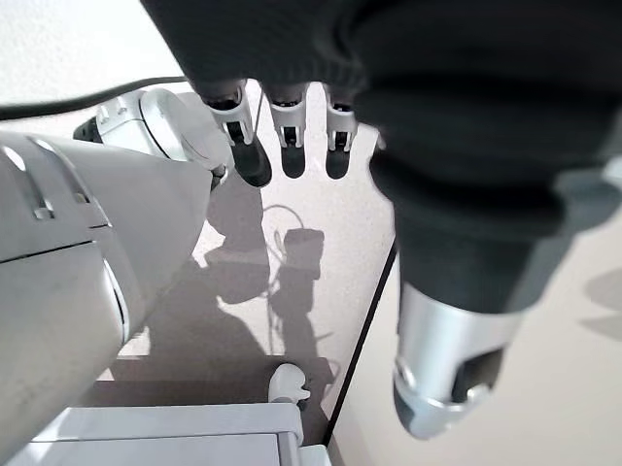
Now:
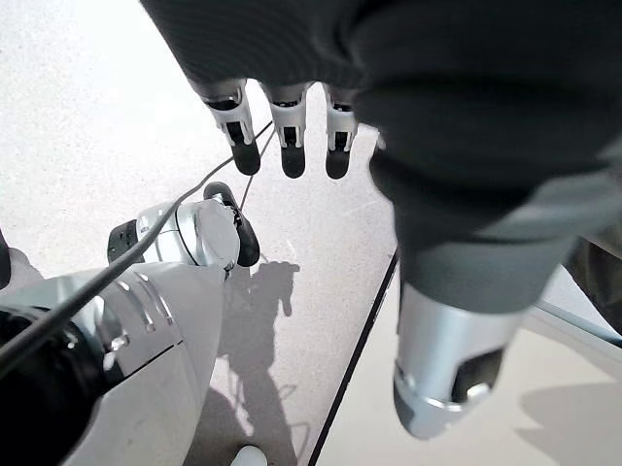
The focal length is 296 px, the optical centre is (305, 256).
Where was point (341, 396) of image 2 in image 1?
[372, 315]
